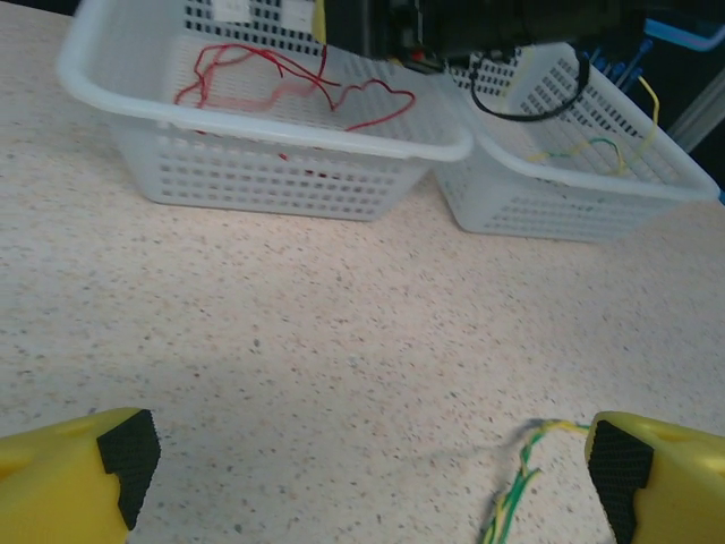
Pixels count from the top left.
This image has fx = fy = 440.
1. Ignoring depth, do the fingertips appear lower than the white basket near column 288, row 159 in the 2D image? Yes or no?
yes
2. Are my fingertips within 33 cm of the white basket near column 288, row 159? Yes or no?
yes
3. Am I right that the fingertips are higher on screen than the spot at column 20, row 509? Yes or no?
yes
